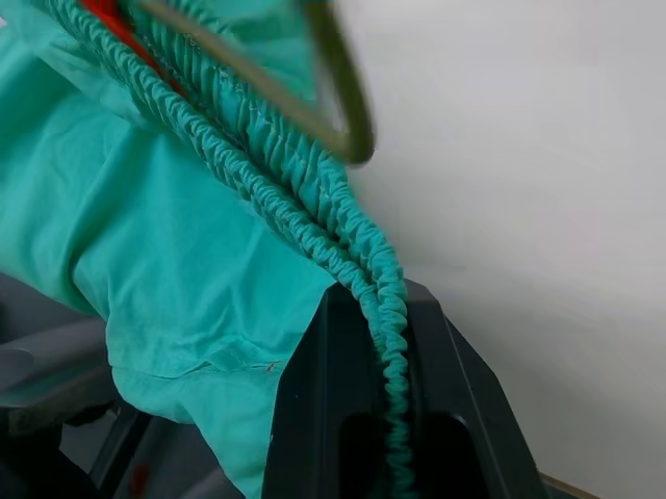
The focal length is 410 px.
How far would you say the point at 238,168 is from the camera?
0.084 m

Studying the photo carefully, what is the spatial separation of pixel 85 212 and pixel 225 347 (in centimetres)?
7.8

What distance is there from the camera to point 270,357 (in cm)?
11.6

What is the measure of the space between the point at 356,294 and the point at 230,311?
0.065 meters

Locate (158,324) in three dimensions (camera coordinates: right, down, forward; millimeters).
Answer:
(-57, 26, 138)

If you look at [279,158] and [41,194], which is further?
[41,194]

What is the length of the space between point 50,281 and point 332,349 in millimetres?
143

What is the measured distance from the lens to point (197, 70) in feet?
0.293

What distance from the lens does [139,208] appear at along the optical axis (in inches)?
5.86

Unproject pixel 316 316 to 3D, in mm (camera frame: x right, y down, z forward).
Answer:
(-2, 11, 70)

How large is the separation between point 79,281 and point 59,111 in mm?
71

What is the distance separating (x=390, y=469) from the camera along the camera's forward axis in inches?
2.44

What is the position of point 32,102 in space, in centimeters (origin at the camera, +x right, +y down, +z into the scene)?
(-12.0, -6.0, 16.5)

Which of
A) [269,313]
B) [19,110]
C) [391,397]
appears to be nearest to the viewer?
[391,397]

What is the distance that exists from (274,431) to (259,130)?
0.058 meters

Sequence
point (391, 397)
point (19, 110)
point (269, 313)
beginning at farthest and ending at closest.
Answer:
point (19, 110) > point (269, 313) > point (391, 397)

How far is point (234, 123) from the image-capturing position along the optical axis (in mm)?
88

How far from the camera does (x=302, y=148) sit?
0.083 meters

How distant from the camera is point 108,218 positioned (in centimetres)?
15.2

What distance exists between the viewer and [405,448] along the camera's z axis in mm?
62

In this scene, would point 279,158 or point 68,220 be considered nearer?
point 279,158

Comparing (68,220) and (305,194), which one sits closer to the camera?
(305,194)
